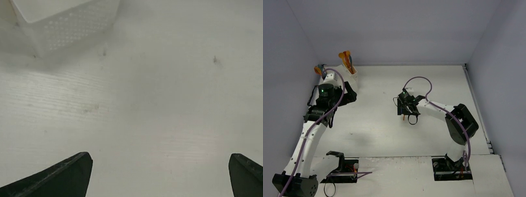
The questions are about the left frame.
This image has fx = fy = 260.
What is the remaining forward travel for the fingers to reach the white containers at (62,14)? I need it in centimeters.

18.3

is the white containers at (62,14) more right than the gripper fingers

no

